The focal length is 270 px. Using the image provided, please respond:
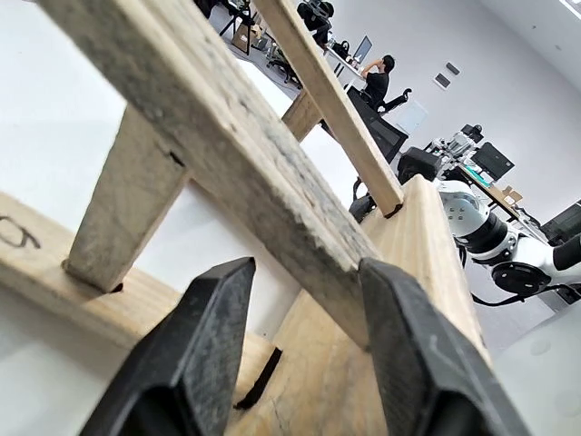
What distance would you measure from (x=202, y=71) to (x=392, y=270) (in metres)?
0.080

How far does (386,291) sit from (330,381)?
47 mm

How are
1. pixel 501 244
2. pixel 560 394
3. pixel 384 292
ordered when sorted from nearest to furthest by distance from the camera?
pixel 384 292 < pixel 560 394 < pixel 501 244

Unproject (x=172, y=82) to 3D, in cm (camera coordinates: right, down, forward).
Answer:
(-3.5, -4.3, 7.4)

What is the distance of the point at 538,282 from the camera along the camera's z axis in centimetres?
35.1

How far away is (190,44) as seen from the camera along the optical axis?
8.5 centimetres

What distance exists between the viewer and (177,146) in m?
0.076

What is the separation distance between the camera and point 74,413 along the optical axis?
0.420 feet

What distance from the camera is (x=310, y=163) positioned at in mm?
112

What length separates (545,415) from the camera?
0.204 meters

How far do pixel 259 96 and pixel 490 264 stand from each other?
389 millimetres

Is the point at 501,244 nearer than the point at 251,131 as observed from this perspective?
No

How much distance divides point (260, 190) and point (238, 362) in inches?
1.96

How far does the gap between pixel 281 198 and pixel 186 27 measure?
0.220ft

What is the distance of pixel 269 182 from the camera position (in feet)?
0.254

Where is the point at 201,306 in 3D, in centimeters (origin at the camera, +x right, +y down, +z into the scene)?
(-2.3, 1.5, 6.4)

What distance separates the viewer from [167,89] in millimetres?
74

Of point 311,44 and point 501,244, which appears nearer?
point 311,44

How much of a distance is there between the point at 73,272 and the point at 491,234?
0.411 m

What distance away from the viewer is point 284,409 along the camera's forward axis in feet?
0.318

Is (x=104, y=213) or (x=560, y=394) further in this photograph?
(x=560, y=394)

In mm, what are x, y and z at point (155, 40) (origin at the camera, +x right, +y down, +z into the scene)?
(-39, -54, 74)

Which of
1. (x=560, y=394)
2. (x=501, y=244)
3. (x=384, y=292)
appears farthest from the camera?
(x=501, y=244)
